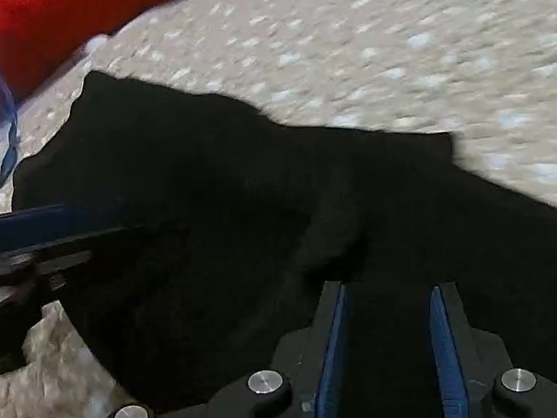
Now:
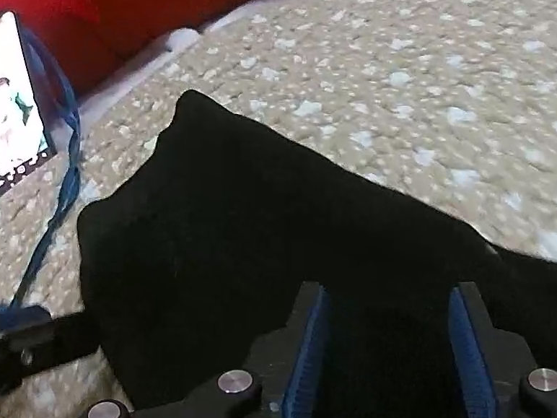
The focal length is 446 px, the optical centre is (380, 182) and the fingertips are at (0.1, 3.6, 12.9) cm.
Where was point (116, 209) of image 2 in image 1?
[40, 154]
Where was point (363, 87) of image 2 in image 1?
[223, 53]
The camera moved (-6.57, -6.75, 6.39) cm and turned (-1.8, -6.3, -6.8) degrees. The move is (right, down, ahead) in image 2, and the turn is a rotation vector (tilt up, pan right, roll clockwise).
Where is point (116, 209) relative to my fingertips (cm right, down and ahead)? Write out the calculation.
In image 1: (40, 154)
Lens distortion: too large to triangulate
Depth ≈ 20.5 cm
Right of the camera ≈ -13.9 cm
Down from the camera ≈ 1.4 cm
From the fingertips = (right, down, depth) − fingertips = (-13.9, 1.4, 20.5) − (0.1, 3.6, 12.9) = (-14.0, -2.2, 7.6) cm
If I closed now, would that point be between the fingertips? no
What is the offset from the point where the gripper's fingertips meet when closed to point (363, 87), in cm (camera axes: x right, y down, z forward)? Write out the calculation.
In image 1: (223, 53)
Lens distortion: too large to triangulate
Depth ≈ 28.3 cm
Right of the camera = (x − centre x) × depth / focal length = (363 − 380) × 28.3 / 446 = -1.1 cm
Down from the camera = (y − centre y) × depth / focal length = (87 − 182) × 28.3 / 446 = -6.0 cm
From the fingertips = (right, down, depth) − fingertips = (-1.1, -6.0, 28.3) − (0.1, 3.6, 12.9) = (-1.2, -9.6, 15.4) cm
If I closed now, would that point be between the fingertips? no
